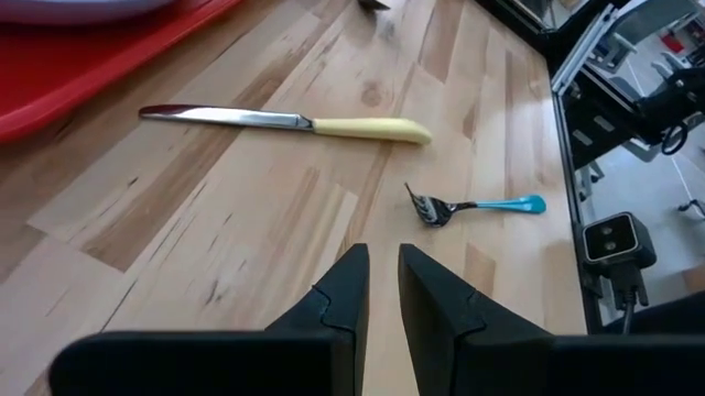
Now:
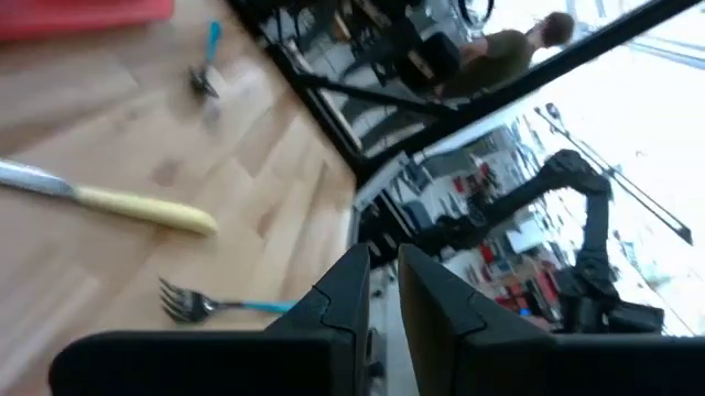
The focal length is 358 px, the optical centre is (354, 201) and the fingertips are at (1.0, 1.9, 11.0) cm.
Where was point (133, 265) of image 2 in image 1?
[374, 178]
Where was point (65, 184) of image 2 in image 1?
[300, 118]
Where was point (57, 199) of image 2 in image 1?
[301, 133]
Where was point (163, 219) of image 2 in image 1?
[384, 135]
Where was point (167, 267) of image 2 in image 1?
[399, 177]
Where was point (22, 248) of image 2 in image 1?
[294, 175]
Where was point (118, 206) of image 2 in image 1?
[346, 130]
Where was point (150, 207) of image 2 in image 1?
[370, 126]
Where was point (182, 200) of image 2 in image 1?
[392, 116]
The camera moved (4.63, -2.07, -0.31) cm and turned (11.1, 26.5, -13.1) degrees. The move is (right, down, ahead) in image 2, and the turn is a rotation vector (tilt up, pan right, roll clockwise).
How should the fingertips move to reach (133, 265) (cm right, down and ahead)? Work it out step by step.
Same point in image 1: (374, 178)
Lens distortion: small
Corrected for the turn = (374, 178) rotated by (-11.1, -26.5, 13.1) degrees = (197, 234)
Shift in x = 197 - 133 = 64 px
Pixels from centre = 197 - 354 = -157 px
Depth = (focal length · move right - pixels from centre · move ahead) / shift = (358 · 4.63 - (-157) · (-0.31)) / 64 = (1657.54 - 48.67) / 64 = 1608.87 / 64 = 25.1 cm
Right of the camera ≈ -15.6 cm
Down from the camera ≈ 4.6 cm
Offset = (right, down, depth) - fingertips = (-15.6, 4.6, 25.1) - (1.0, 1.9, 11.0) = (-16.6, 2.7, 14.1) cm
If I closed now, would that point be between the fingertips? no
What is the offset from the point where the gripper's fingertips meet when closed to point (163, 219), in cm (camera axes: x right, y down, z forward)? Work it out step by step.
Same point in image 1: (384, 135)
Lens distortion: small
Corrected for the turn = (384, 135) rotated by (-11.1, -26.5, 13.1) degrees = (221, 193)
Shift in x = 221 - 163 = 58 px
Pixels from centre = 221 - 354 = -133 px
Depth = (focal length · move right - pixels from centre · move ahead) / shift = (358 · 4.63 - (-133) · (-0.31)) / 58 = (1657.54 - 41.23) / 58 = 1616.31 / 58 = 27.9 cm
Right of the camera = (x - centre x) · depth / focal length = (163 - 354) · 27.9 / 358 = -14.9 cm
Down from the camera = (y - centre y) · depth / focal length = (219 - 201) · 27.9 / 358 = 1.4 cm
Offset = (right, down, depth) - fingertips = (-14.9, 1.4, 27.9) - (1.0, 1.9, 11.0) = (-15.9, -0.5, 16.9) cm
If I closed now, would that point be between the fingertips? no
